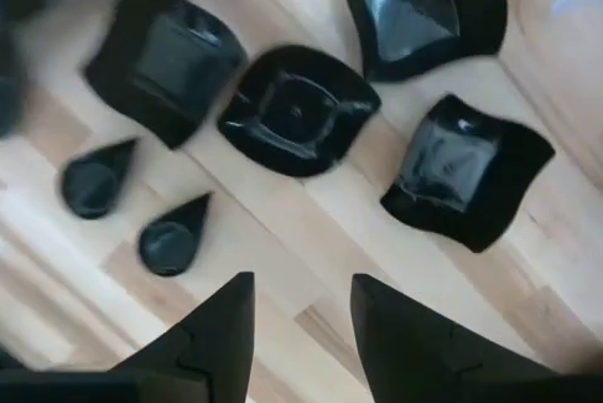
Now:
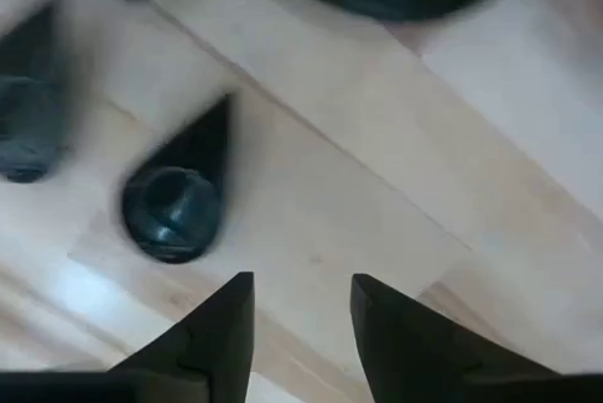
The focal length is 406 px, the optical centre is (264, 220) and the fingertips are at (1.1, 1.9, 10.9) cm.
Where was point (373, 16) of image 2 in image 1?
[282, 172]
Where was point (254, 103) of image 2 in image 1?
[222, 198]
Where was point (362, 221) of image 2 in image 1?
[273, 264]
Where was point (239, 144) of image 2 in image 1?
[211, 216]
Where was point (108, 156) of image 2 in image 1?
[139, 213]
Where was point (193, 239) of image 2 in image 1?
[178, 263]
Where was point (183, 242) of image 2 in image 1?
[172, 264]
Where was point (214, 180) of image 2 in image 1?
[195, 232]
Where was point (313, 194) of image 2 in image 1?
[248, 247]
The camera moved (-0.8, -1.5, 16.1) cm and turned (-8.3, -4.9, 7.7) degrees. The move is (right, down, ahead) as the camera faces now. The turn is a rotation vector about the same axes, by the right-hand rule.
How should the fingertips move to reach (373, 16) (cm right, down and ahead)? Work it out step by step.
Match in image 1: (282, 172)
Lens distortion: small
With the camera's turn undone = (282, 172) rotated by (8.3, 4.9, -7.7) degrees = (307, 106)
Parallax in y = 106 − 16 = 90 px
Pixels from centre = 106 − 220 = -114 px
Depth = (focal length × move down − pixels from centre × move ahead) ÷ parallax = (406 × (-1.5) − (-114) × 16.1) ÷ 90 = (-609 − (-1835.4)) ÷ 90 = 1226.4 ÷ 90 = 13.6 cm
Right of the camera = (x − centre x) × depth ÷ focal length = (373 − 264) × 13.6 ÷ 406 = 3.7 cm
Down from the camera = (y − centre y) × depth ÷ focal length = (16 − 220) × 13.6 ÷ 406 = -6.8 cm
From the fingertips = (right, down, depth) − fingertips = (3.7, -6.8, 13.6) − (1.1, 1.9, 10.9) = (2.6, -8.7, 2.7) cm
If I closed now, would that point be between the fingertips? no
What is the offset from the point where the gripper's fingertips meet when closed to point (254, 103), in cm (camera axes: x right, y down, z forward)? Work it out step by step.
Match in image 1: (222, 198)
Lens distortion: small
With the camera's turn undone = (222, 198) rotated by (8.3, 4.9, -7.7) degrees = (250, 142)
Parallax in y = 142 − 103 = 39 px
Pixels from centre = 142 − 220 = -78 px
Depth = (focal length × move down − pixels from centre × move ahead) ÷ parallax = (406 × (-1.5) − (-78) × 16.1) ÷ 39 = (-609 − (-1255.8)) ÷ 39 = 646.8 ÷ 39 = 16.6 cm
Right of the camera = (x − centre x) × depth ÷ focal length = (254 − 264) × 16.6 ÷ 406 = -0.4 cm
Down from the camera = (y − centre y) × depth ÷ focal length = (103 − 220) × 16.6 ÷ 406 = -4.8 cm
From the fingertips = (right, down, depth) − fingertips = (-0.4, -4.8, 16.6) − (1.1, 1.9, 10.9) = (-1.5, -6.7, 5.7) cm
If I closed now, would that point be between the fingertips? no
